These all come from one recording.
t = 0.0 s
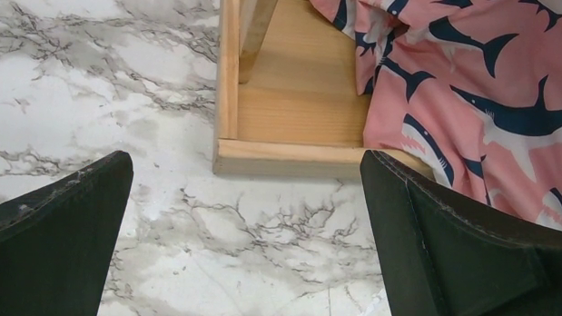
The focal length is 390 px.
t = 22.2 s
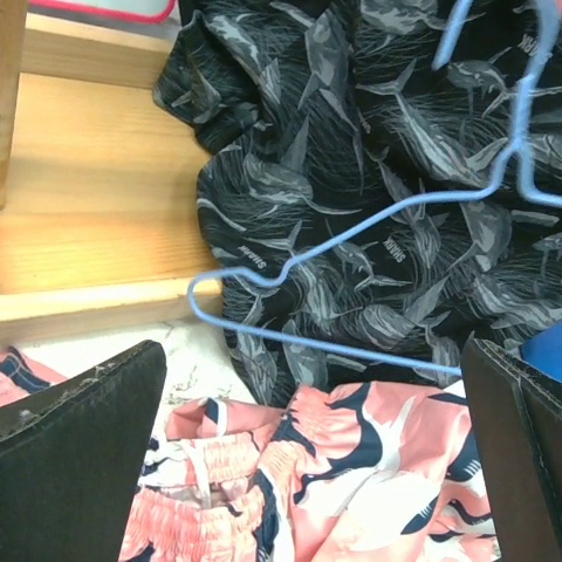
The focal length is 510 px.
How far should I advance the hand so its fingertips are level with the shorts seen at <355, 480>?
4.2 cm
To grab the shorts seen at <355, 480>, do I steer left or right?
Right
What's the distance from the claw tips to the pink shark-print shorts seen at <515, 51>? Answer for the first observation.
33.9 cm
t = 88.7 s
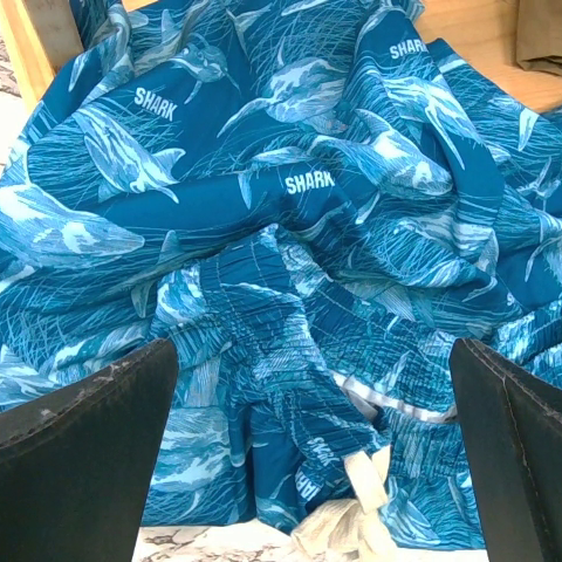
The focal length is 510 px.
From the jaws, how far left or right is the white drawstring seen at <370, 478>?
Right 2.2 cm
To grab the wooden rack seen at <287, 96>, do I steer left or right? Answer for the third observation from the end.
Right
